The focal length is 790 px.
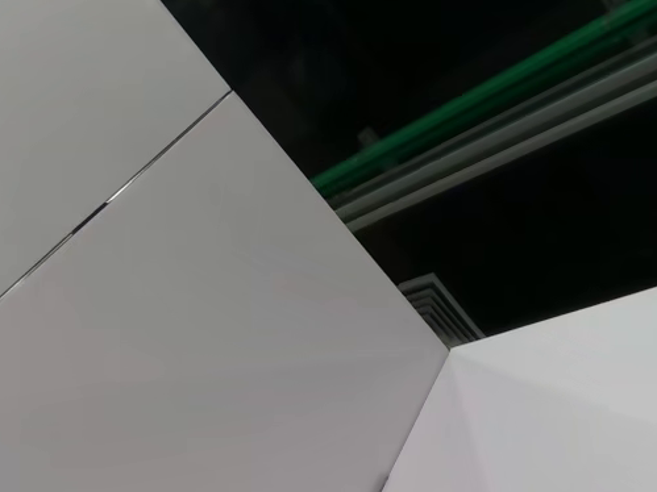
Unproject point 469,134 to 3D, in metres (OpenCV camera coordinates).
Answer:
(0.456, -0.361, 2.558)

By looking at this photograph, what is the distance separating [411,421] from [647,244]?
2.006 meters

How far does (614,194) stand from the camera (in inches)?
101.95

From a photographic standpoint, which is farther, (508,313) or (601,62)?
(508,313)

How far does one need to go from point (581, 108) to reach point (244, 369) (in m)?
1.767

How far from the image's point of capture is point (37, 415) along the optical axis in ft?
2.042

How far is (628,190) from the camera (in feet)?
8.385

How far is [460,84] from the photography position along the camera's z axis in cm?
267.6

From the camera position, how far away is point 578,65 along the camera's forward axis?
2.246 metres

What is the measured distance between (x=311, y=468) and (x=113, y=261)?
0.275m

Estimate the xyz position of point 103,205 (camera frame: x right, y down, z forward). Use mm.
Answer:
(-194, -35, 703)

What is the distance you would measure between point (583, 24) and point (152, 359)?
2.075m

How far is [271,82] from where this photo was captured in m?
3.040

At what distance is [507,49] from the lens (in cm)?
252.4

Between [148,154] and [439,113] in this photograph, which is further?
[439,113]

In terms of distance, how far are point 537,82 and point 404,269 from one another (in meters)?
1.263

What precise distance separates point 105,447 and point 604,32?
75.16 inches

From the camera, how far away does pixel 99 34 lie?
0.751 metres

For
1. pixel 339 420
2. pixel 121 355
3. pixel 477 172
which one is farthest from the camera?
pixel 477 172

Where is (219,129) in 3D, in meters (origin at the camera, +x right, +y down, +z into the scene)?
(-0.111, -0.119, 0.817)

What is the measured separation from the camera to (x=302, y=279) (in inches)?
32.96

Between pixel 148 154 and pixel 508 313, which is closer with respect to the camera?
pixel 148 154

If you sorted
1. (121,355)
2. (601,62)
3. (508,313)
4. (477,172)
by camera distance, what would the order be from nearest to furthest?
(121,355) → (601,62) → (477,172) → (508,313)
